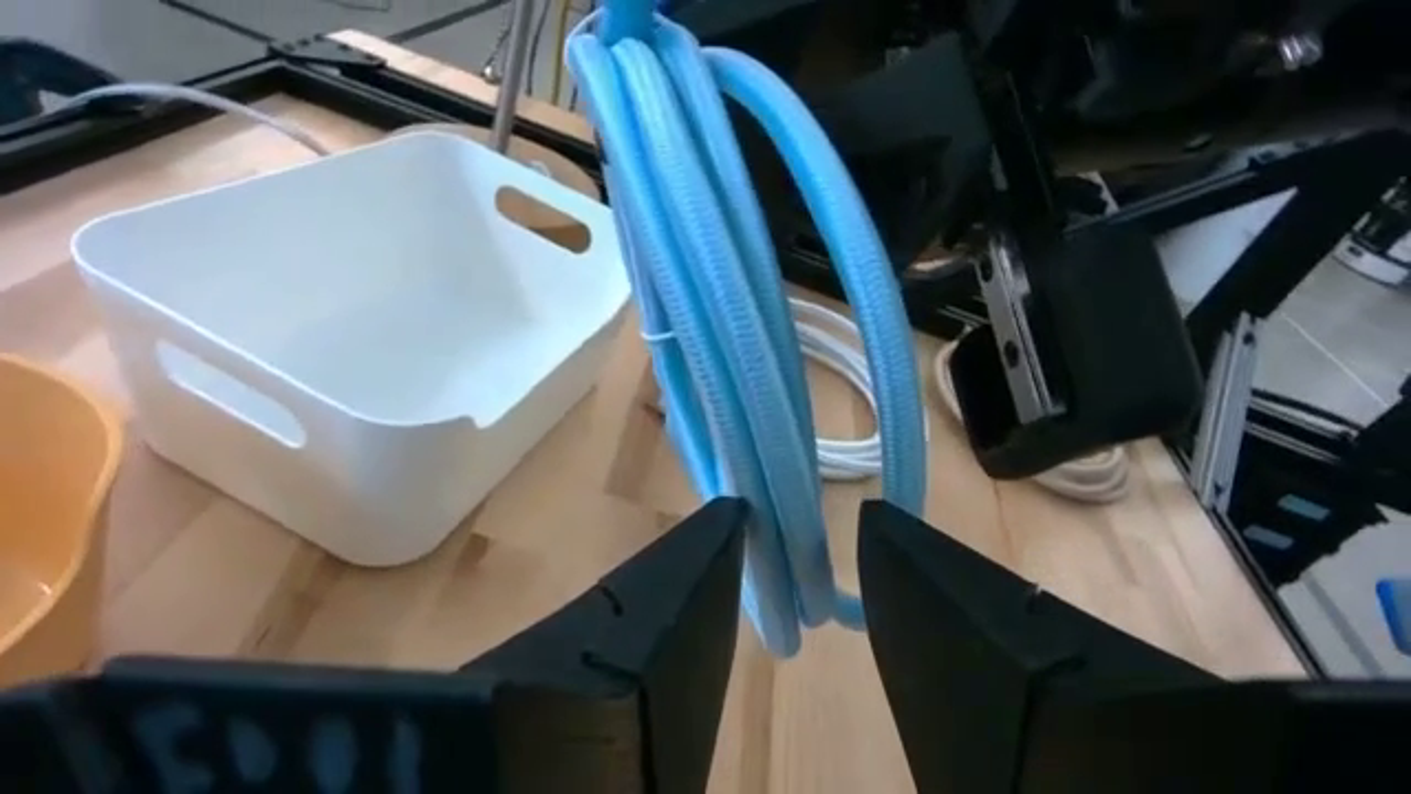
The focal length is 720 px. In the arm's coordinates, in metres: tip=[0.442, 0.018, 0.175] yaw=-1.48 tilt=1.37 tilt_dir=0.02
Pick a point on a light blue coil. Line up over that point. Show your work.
Light blue coil: at (653, 80)
Where the gripper would land: (777, 529)
Error right in the image ≈ -0.037 m
Error up in the image ≈ 0.026 m
Image right, in the arm's axes = (cos(yaw), sin(yaw)) = (cos(-1.48), sin(-1.48)) = (0.091, -0.996)
Image up, in the arm's axes = (-sin(yaw), cos(yaw)) = (0.996, 0.091)
Move = error right * image right + error up * image up = -0.037 * (0.091, -0.996) + 0.026 * (0.996, 0.091) = (0.023, 0.039) m
New position = tip + move = (0.442, 0.018) + (0.023, 0.039) = (0.465, 0.057) m
Distance to move = sqrt(0.023^2 + 0.039^2) = 0.045 m
Lined up already (within 0.02 m)? 0.045 >= 0.02, so no
